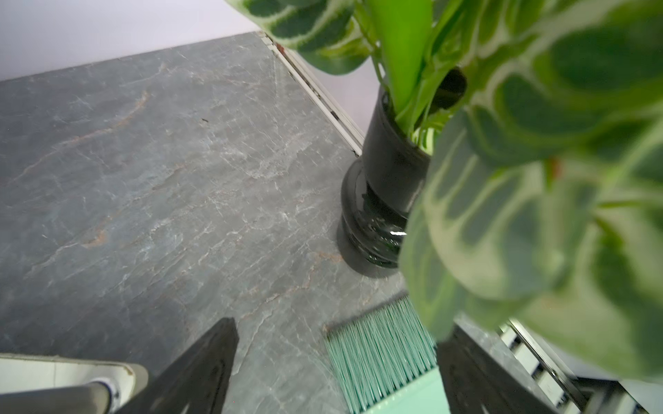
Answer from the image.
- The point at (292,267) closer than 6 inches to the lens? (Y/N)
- N.
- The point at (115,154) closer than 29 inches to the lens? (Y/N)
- Y.
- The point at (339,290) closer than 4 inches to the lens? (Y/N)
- N.
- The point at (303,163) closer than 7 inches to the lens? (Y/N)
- N.
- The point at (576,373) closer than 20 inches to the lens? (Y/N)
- Y.
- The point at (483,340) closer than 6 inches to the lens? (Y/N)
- N.
